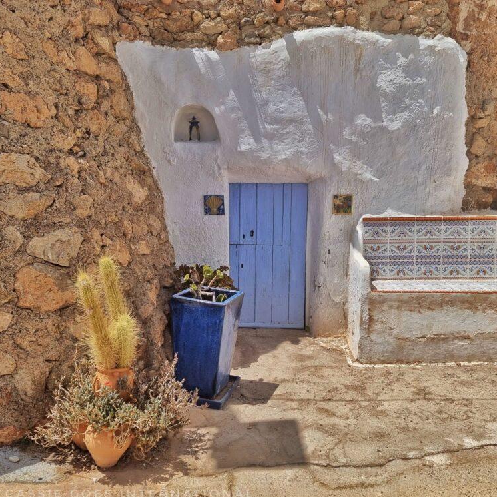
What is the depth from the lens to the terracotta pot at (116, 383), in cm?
259.0
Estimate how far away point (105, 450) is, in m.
2.455
